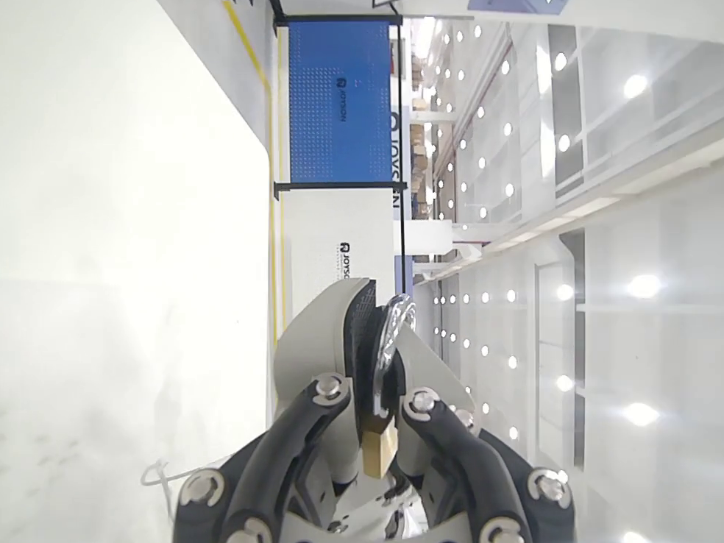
Tell me how wide the blue perforated panel at 338,110 is. [m] Number only. 0.77
How long do you think the blue perforated panel at 338,110 is? [m] Number only. 1.23
